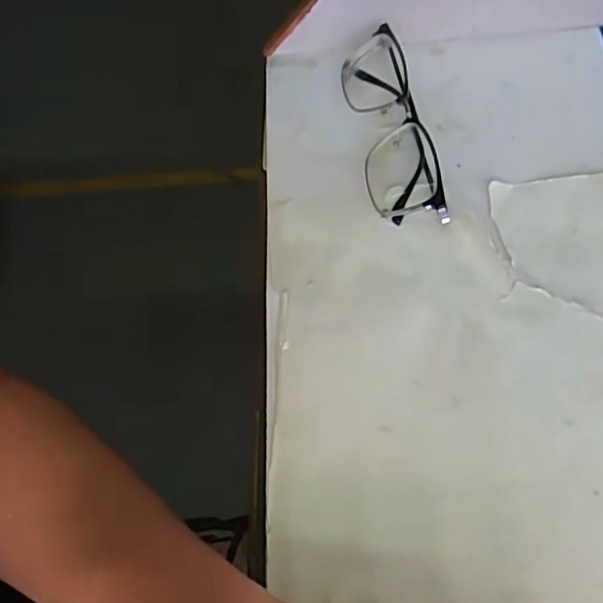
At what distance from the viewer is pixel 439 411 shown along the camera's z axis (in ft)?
0.95

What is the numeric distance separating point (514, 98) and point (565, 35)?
63 mm

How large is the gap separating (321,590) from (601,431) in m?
0.14

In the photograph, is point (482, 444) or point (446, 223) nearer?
point (482, 444)

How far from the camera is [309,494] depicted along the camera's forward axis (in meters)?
0.28

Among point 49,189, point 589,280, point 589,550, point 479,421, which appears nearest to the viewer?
point 589,550

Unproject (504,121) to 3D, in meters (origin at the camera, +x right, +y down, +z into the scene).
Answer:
(0.125, -0.110, 0.387)

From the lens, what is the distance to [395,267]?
335 millimetres

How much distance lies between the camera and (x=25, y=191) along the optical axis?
1413 mm

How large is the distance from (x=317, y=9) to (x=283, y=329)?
0.22 meters

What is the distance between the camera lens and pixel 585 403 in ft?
0.94

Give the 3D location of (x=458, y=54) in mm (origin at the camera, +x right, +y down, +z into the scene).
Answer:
(103, -162, 412)

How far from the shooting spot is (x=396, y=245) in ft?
1.13

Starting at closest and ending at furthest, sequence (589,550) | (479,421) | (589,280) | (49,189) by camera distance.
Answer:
(589,550) → (479,421) → (589,280) → (49,189)

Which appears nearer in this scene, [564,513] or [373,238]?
[564,513]

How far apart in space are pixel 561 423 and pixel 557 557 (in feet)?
0.19

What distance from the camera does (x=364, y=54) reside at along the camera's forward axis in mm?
404

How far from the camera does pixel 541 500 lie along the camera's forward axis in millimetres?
267

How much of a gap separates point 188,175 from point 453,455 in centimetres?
124.0

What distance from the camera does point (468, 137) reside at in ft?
1.26

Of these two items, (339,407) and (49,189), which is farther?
(49,189)

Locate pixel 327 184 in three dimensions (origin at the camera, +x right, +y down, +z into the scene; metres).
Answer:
(0.015, -0.069, 0.373)

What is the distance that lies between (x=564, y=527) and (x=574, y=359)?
0.08 m
